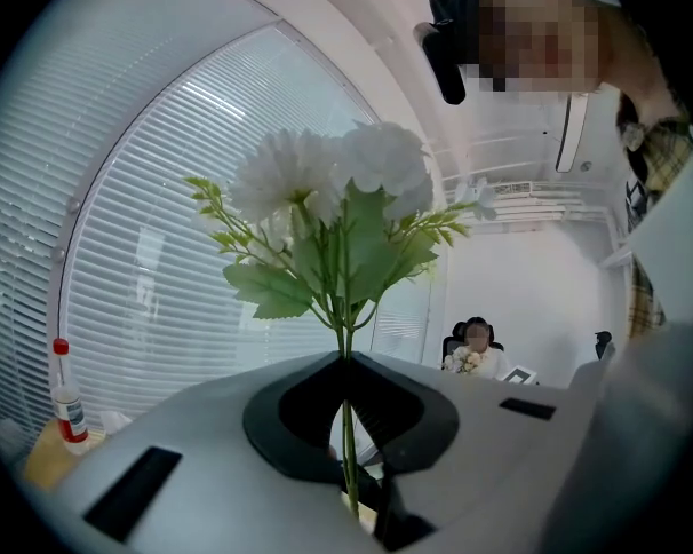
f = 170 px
From the lens, the surface at 455,294 is about 8 feet away.
The surface at 356,212 and the surface at 454,157 differ in depth, and the closer of them is the surface at 356,212.
The surface at 454,157 and the surface at 361,282 sit about 10 feet from each other.
Looking through the camera, the surface at 475,264 is about 8 feet away.
The real-world distance between the surface at 356,212 and the surface at 401,346 is approximately 4 feet.
In this photo, of the surface at 486,302 and the surface at 361,282, the more distant one is the surface at 486,302.
